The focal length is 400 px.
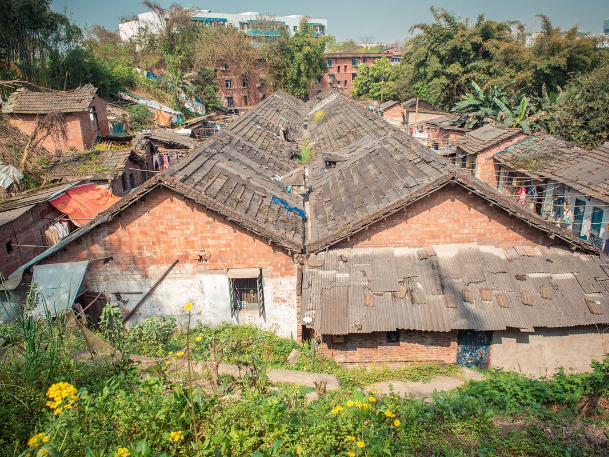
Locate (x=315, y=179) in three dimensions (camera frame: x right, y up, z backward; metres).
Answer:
(0.43, 2.02, -16.58)

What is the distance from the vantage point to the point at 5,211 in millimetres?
14640

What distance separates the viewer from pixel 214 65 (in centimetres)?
4817

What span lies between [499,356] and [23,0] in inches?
1400

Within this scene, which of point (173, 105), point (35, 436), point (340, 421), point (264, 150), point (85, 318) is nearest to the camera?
point (35, 436)

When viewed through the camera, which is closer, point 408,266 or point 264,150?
point 408,266

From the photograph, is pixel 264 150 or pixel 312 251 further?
pixel 264 150

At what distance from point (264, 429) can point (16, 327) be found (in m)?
4.65

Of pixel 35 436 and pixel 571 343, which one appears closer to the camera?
pixel 35 436

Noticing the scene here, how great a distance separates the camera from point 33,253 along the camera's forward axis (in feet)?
49.4

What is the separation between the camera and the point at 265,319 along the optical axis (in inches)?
439

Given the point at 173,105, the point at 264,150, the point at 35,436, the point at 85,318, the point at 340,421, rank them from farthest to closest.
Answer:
the point at 173,105, the point at 264,150, the point at 85,318, the point at 340,421, the point at 35,436

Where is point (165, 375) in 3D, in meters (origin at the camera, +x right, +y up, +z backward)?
(-2.19, -2.32, -6.32)

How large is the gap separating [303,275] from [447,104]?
38139 mm

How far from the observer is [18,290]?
36.0ft

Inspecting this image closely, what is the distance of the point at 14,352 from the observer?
18.6 ft

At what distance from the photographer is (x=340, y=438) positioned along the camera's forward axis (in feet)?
16.7

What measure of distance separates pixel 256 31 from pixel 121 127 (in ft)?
116

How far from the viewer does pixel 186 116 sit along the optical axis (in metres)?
39.7

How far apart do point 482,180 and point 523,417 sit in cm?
1903

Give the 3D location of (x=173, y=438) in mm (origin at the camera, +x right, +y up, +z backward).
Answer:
(-1427, -2278, -4361)

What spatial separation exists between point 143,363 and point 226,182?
20.7 ft

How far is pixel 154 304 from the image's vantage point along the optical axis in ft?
36.5
